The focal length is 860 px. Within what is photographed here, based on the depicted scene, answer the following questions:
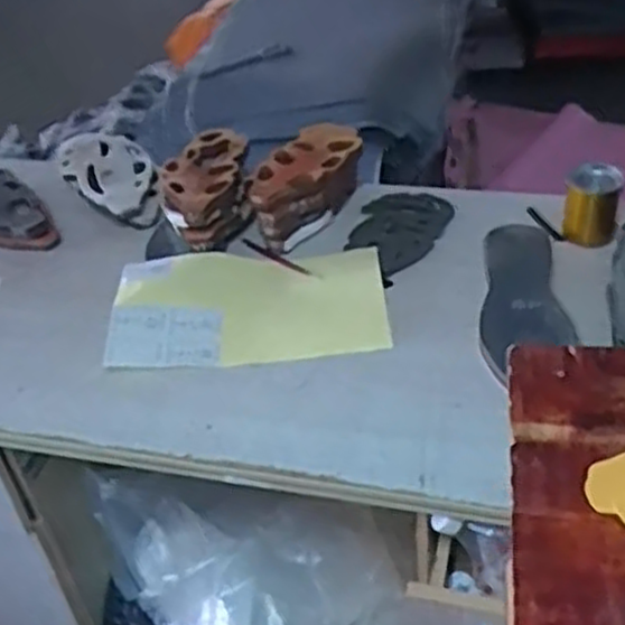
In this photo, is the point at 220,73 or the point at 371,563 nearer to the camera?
the point at 371,563

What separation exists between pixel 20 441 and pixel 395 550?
1.883ft

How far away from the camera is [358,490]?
89.1 centimetres

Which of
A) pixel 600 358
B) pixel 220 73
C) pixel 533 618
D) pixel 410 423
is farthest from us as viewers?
pixel 220 73

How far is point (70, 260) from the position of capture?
1264 mm

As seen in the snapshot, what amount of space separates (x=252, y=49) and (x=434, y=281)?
991mm

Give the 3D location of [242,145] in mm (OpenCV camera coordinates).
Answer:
(-100, -239, 1230)

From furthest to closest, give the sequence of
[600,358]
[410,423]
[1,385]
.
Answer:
[1,385] → [410,423] → [600,358]

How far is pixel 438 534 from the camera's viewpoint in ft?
3.056

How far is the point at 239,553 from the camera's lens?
4.035ft

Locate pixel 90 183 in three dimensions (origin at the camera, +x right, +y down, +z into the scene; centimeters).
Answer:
(-33.9, -19.7, 132.0)

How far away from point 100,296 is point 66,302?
0.150 ft

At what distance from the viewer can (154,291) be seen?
113.7 cm

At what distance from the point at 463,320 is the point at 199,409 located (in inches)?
13.35

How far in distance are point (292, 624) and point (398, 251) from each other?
1.762 feet

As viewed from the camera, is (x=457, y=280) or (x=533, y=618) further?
(x=457, y=280)

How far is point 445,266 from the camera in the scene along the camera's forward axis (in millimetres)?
1151

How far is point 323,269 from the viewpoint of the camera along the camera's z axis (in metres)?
1.132

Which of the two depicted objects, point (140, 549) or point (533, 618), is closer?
point (533, 618)

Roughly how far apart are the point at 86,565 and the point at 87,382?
18.30 inches

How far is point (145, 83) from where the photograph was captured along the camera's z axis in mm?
2594

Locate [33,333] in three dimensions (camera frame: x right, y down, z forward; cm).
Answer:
(-35.9, 2.7, 112.0)

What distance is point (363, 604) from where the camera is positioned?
125.2 cm
